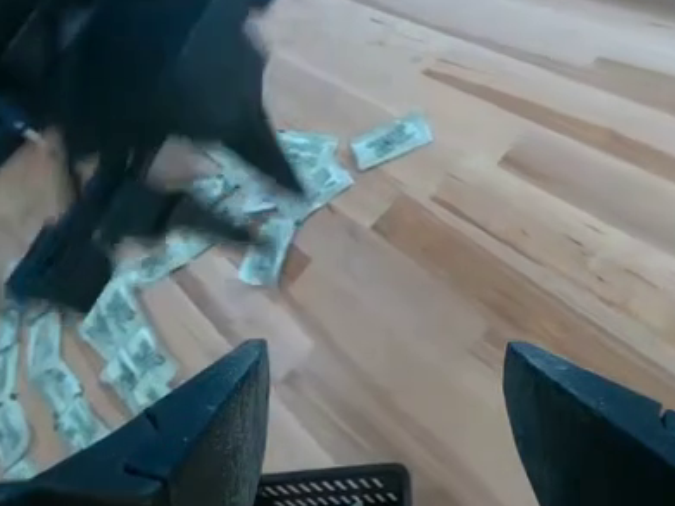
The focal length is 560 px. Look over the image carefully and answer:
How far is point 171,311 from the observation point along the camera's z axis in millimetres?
459

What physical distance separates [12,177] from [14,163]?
0.02 m

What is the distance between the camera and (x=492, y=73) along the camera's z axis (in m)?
0.44

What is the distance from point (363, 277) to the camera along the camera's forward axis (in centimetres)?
40.2

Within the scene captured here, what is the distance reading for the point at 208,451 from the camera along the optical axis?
7.1 cm

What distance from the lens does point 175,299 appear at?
46.3 cm

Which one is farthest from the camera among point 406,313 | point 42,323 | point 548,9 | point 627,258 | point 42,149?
point 42,149

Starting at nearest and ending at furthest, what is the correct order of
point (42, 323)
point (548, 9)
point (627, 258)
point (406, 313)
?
point (627, 258) → point (406, 313) → point (548, 9) → point (42, 323)

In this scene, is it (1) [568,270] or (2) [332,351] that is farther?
(2) [332,351]

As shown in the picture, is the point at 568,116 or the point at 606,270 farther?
the point at 568,116

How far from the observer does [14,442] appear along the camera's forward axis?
457mm

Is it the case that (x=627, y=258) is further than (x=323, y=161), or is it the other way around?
(x=323, y=161)

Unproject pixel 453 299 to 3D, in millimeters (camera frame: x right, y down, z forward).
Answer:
(76, 31, 367)

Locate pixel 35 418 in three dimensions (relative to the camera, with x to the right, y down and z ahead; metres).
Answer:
(-0.249, 0.136, 0.460)

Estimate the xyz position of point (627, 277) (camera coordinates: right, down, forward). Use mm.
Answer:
(172, 14, 330)

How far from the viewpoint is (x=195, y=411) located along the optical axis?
75 millimetres

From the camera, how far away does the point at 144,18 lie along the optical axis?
19.7 centimetres

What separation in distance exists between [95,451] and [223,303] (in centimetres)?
38.3

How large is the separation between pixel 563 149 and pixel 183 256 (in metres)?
0.31

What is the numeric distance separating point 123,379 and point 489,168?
32.2 cm

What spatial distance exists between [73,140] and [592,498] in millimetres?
222

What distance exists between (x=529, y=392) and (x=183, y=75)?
0.16 meters

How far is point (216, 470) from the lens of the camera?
0.242 feet
